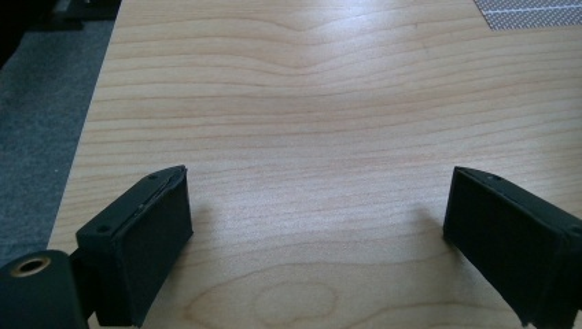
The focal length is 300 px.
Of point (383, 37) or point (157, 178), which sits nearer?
point (157, 178)

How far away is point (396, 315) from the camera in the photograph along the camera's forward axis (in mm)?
88

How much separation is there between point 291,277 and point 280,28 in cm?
11.5

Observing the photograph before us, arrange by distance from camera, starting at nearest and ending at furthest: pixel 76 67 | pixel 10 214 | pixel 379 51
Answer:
pixel 379 51, pixel 10 214, pixel 76 67

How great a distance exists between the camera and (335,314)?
3.48 inches

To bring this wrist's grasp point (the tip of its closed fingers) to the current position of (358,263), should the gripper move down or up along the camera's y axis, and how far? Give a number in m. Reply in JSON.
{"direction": "down", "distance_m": 0.024}

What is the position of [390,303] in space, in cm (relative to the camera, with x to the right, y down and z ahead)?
(3.0, 4.2, 9.0)

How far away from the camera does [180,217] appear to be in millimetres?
81

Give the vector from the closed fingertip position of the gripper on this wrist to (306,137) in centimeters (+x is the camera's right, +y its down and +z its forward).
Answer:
(-0.3, -1.8, 0.3)

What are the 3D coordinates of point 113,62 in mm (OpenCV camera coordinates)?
(-81, -47, 135)

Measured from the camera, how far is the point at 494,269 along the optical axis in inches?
2.82

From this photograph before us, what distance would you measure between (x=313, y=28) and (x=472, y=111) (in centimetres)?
8.2

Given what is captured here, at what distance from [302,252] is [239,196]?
0.096ft

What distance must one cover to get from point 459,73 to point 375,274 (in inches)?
3.85

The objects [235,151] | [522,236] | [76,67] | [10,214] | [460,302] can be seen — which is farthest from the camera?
[76,67]

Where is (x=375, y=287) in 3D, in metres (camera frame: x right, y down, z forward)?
(0.026, 0.038, 0.092)

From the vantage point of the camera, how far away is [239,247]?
3.84 inches

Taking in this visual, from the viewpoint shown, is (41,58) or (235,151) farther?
(41,58)

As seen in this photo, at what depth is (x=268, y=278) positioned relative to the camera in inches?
3.66

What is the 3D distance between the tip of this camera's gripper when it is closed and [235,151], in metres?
0.033

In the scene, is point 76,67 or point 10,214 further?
point 76,67

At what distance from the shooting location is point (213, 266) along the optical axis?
9.5cm

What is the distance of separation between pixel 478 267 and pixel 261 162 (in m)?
0.075

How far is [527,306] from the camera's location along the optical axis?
63 mm

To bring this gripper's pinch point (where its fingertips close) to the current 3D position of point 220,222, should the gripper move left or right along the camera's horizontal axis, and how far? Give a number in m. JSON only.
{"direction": "left", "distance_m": 0.034}

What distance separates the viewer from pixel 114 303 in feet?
0.203

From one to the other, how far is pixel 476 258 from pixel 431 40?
0.108 meters
